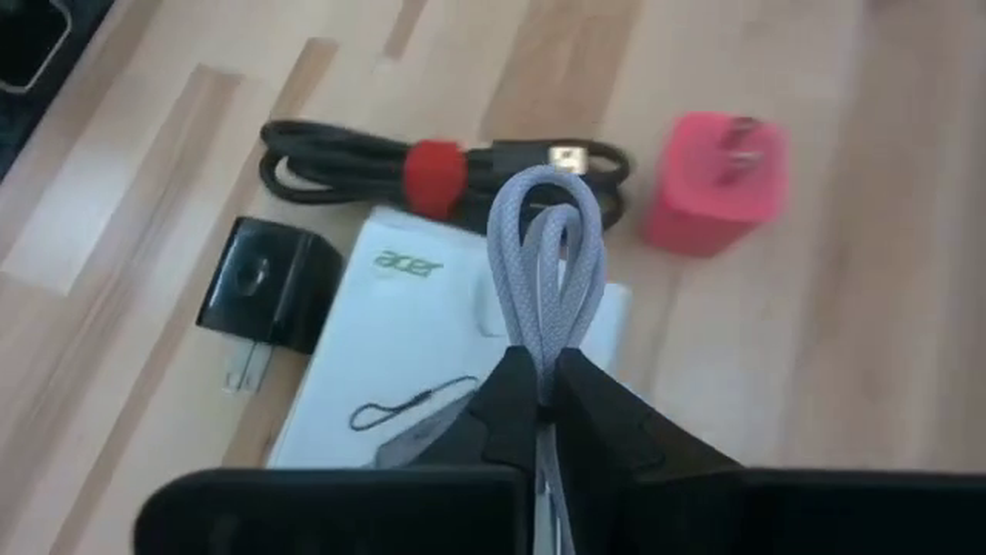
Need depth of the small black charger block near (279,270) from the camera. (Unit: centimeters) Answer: Close to 15.8 centimeters.
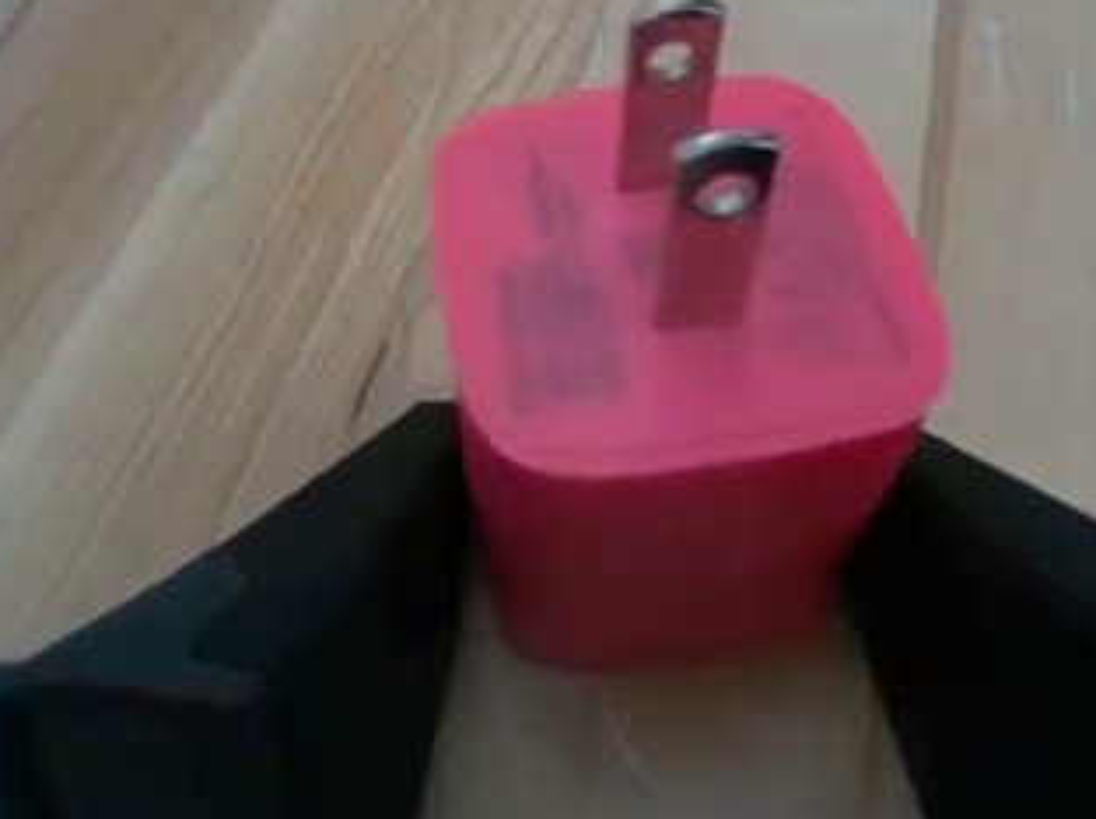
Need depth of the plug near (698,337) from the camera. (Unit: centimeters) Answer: Close to 7.7 centimeters.
